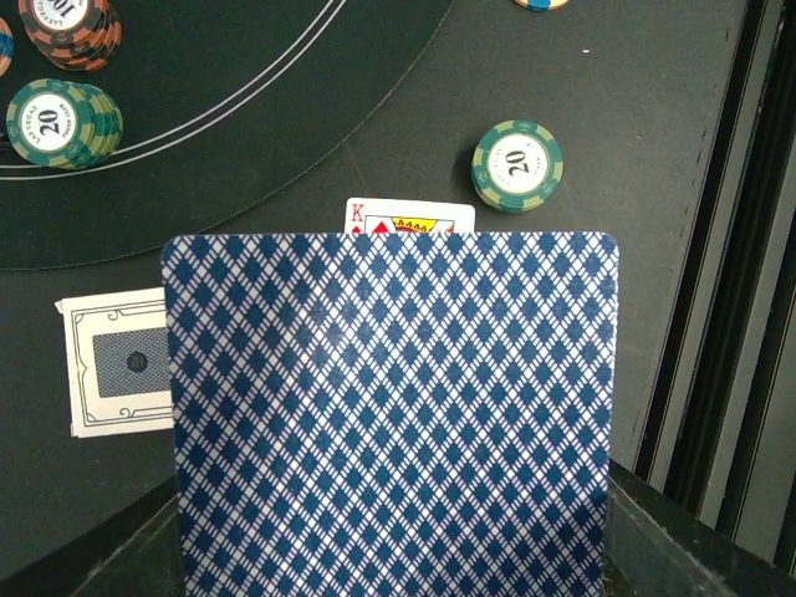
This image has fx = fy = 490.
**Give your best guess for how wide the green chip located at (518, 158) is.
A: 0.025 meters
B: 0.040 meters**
B

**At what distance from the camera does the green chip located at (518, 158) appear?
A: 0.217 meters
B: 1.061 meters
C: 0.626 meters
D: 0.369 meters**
A

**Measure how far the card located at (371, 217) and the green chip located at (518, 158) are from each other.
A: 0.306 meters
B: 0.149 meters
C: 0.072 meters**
C

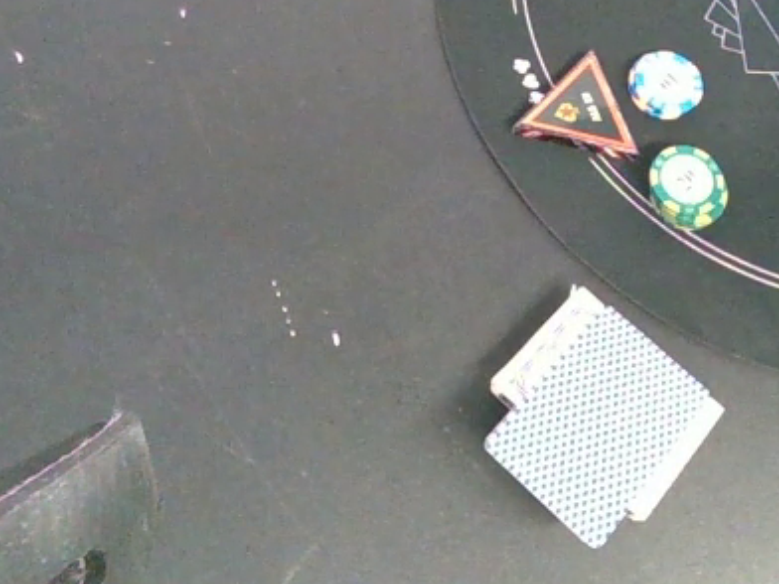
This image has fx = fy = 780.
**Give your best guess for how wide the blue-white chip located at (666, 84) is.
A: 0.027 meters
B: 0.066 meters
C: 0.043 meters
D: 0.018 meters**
C

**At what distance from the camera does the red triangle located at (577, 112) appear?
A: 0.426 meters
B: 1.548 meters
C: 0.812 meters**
A

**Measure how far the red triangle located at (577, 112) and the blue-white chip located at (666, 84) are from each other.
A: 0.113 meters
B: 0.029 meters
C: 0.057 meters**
C

